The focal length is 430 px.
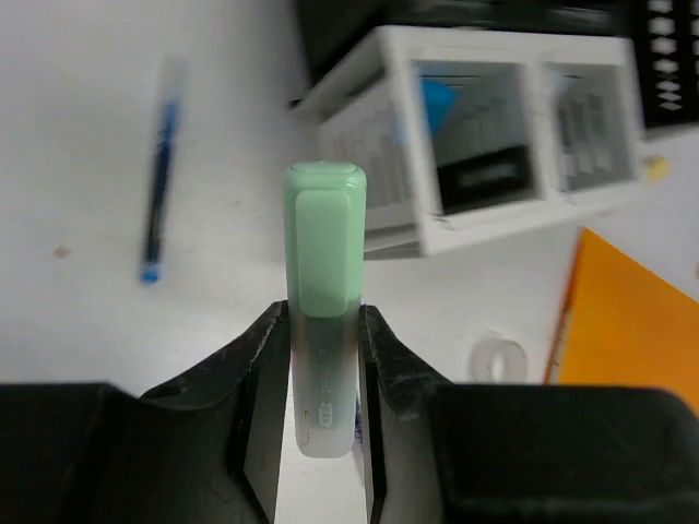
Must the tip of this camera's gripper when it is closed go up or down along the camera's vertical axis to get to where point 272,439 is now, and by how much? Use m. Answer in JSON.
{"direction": "down", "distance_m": 0.026}

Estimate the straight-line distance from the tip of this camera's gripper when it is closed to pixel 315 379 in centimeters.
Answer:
2.4

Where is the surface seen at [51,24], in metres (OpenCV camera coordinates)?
(-0.175, -0.146, 0.256)

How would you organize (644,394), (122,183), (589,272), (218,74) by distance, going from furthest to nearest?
(589,272) → (218,74) → (122,183) → (644,394)

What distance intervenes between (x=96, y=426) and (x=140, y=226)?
26.2cm

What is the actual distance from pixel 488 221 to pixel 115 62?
0.252m

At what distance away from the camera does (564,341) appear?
449 millimetres

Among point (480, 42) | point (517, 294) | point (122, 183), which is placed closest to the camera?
point (480, 42)

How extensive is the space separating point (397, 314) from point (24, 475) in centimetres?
34.0

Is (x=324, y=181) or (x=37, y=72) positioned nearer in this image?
(x=324, y=181)

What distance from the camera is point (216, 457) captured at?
60 millimetres

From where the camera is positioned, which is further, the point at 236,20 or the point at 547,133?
the point at 236,20

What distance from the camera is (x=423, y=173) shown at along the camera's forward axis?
217 mm

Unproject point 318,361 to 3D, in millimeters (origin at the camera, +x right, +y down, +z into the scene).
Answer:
(-8, 33, 150)

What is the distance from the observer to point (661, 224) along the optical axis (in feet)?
1.870

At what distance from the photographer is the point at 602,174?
0.949 feet

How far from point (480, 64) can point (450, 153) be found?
0.184ft

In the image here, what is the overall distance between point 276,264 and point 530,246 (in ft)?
0.908

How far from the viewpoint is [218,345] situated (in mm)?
292

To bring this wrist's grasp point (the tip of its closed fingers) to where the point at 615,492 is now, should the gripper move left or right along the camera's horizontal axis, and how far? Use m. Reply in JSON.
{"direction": "right", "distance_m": 0.024}

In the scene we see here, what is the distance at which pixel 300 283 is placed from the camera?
0.134 metres

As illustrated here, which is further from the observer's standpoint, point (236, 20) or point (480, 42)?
point (236, 20)

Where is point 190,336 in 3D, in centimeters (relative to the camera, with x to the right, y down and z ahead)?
(-10.0, 4.7, 28.3)

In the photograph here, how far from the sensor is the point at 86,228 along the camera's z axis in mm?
259

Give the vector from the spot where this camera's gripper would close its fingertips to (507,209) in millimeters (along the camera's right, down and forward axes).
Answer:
(100, -49, 96)

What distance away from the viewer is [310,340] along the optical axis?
14.5 cm

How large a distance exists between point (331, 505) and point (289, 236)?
0.891ft
